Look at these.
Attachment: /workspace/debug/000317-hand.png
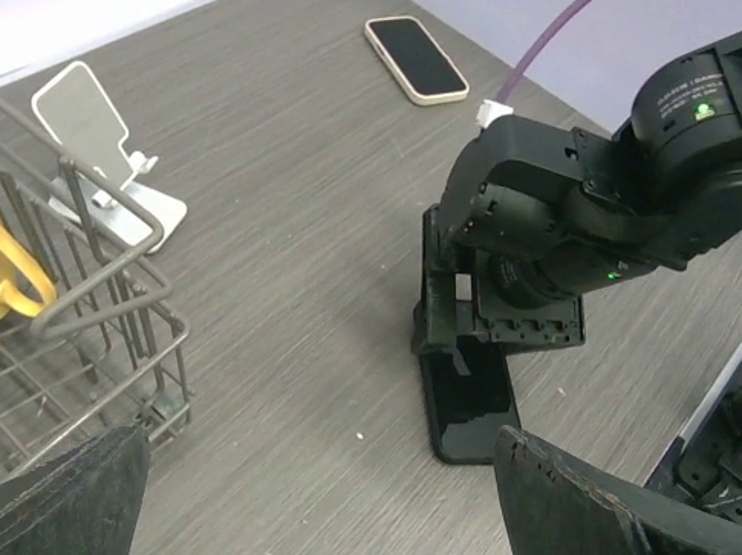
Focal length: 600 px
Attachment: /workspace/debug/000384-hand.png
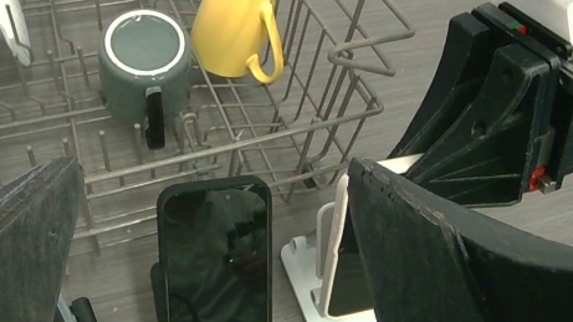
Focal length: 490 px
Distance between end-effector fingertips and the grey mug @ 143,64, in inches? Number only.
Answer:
11.5
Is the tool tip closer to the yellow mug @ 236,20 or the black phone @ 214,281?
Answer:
black phone
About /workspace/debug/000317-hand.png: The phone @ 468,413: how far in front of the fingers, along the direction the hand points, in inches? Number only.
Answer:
7.6
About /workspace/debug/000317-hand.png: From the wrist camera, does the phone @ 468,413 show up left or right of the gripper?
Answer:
right
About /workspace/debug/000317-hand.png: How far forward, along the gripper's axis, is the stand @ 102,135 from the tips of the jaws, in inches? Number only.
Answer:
14.6
